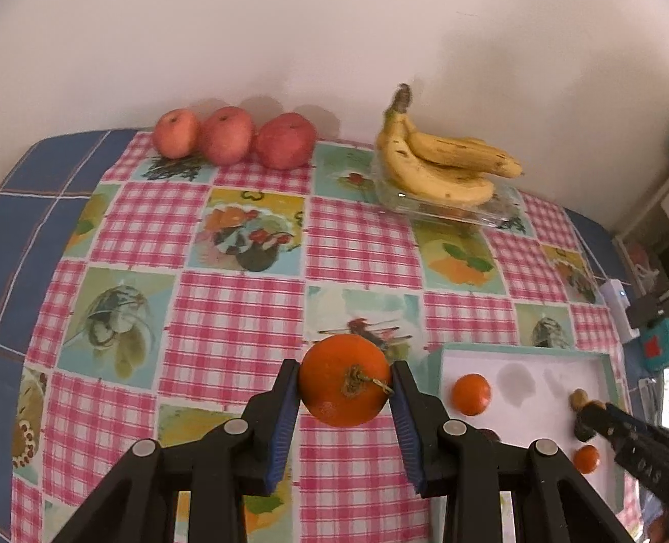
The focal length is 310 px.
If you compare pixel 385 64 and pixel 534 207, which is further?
pixel 534 207

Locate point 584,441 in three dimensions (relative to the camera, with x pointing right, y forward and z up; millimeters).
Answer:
(291, 234, -194)

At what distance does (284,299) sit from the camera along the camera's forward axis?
289 millimetres

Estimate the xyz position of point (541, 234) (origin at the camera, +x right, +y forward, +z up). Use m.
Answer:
(0.347, 0.441, 0.066)

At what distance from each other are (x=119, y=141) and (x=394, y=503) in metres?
0.586

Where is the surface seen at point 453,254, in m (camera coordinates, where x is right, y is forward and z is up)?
(0.143, 0.360, 0.021)

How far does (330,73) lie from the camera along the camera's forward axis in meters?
0.369

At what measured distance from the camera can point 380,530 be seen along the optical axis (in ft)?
0.617

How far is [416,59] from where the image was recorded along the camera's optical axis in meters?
0.345

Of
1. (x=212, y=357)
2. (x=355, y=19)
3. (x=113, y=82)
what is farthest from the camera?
(x=113, y=82)

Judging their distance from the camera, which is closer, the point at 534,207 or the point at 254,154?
the point at 254,154

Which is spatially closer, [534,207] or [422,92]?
[422,92]

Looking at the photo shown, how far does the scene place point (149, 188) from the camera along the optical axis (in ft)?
1.084

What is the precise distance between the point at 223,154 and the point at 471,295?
1.122 ft

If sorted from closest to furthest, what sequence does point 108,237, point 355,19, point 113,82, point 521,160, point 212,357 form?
point 212,357
point 108,237
point 355,19
point 113,82
point 521,160

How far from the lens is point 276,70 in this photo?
363 millimetres

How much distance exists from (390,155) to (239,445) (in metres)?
0.313

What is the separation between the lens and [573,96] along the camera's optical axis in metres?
0.339

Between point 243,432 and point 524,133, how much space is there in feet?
1.812

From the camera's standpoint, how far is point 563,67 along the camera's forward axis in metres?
0.306

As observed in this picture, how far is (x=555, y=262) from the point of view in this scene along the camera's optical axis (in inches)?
16.01

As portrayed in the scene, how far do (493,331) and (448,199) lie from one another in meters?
0.158

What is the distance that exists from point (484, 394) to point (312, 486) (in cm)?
16.6
